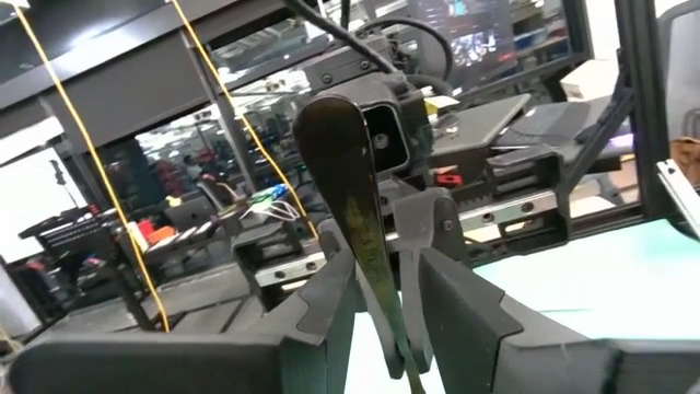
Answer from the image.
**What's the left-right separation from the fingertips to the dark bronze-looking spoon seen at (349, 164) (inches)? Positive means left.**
+0.4

